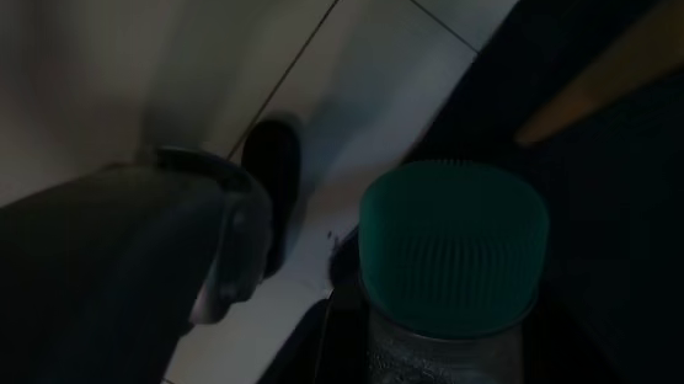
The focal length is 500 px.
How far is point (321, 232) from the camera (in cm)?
60.2
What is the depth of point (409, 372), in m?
0.081
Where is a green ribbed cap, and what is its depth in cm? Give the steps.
Pixel: (452, 234)
Edges: (360, 246), (544, 254)
Size in the image = √((544 - 360)² + (254 - 246)²) = 184 px
Physical size ≈ 3.0 cm
Depth = focal length × physical size / size in the image = 500 × 3.0 / 184 = 8.2 cm
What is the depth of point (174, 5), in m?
0.554
